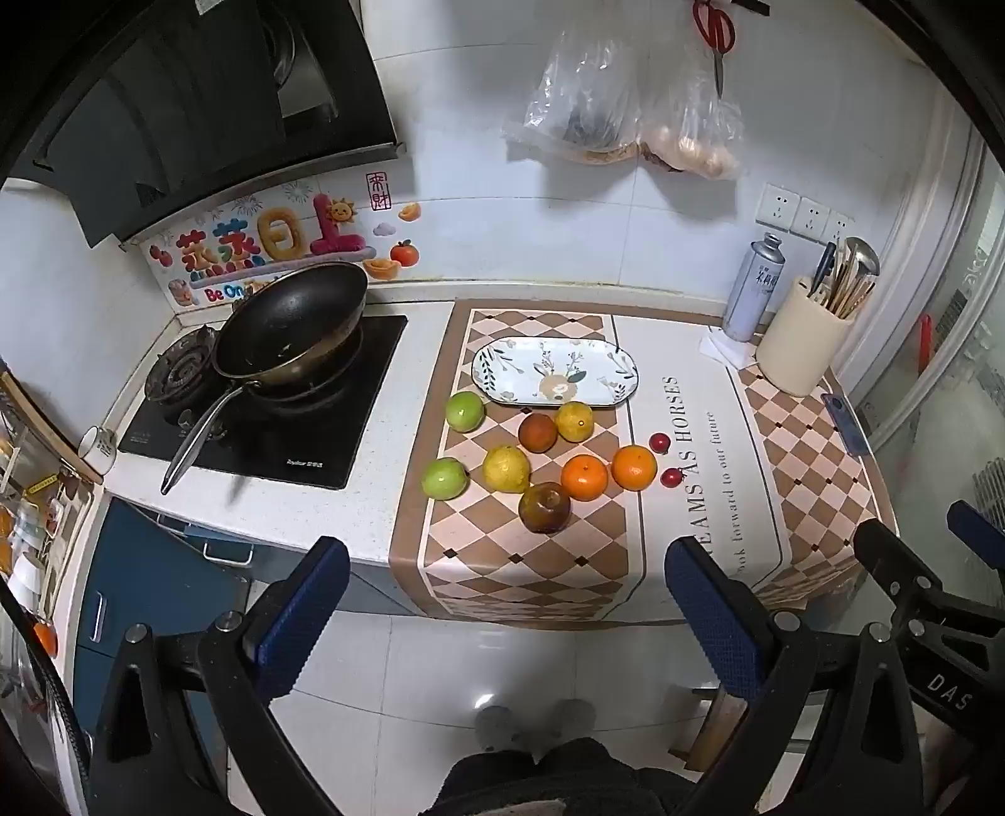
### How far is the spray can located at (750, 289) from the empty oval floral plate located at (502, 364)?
51.8 cm

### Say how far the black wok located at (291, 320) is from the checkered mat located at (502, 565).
60.7 cm

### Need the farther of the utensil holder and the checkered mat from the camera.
The utensil holder

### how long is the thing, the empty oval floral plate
28.1 cm

